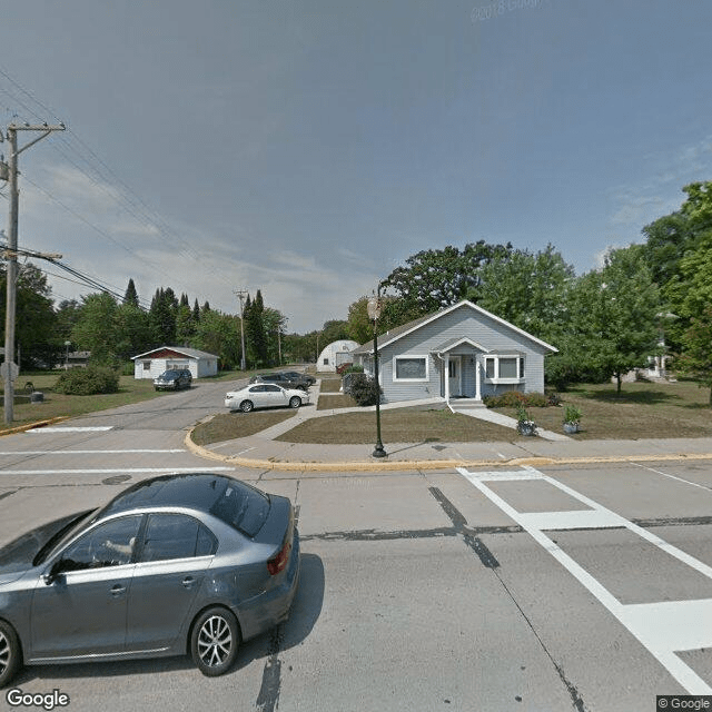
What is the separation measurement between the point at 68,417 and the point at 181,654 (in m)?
18.9

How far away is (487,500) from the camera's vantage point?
7473mm

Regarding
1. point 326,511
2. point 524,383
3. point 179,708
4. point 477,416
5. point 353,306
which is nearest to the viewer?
point 179,708

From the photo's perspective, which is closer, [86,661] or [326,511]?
[86,661]

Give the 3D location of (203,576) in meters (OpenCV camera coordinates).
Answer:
(-1.37, 1.97, 3.40)

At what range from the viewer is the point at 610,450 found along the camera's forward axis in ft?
35.8

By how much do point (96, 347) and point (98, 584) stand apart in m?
59.9

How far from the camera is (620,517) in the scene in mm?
6484

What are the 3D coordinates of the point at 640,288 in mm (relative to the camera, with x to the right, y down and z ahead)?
(16408, -3885, 21969)

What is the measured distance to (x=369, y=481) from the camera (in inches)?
348

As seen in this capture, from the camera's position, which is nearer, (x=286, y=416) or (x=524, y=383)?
(x=286, y=416)

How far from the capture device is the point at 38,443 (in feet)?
43.5

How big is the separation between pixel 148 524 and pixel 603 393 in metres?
30.3

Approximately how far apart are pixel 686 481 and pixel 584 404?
44.0 ft

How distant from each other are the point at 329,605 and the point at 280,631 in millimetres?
605

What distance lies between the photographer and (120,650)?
333 cm

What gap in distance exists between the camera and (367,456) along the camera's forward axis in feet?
34.2

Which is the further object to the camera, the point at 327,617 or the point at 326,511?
the point at 326,511

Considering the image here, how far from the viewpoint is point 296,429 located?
14.2 meters

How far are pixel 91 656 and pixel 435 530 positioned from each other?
181 inches

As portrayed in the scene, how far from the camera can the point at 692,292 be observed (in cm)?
2567

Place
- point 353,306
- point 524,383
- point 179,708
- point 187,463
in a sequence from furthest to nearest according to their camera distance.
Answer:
point 353,306 → point 524,383 → point 187,463 → point 179,708

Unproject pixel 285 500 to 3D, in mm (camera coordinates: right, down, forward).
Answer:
(-898, 1832, 4840)
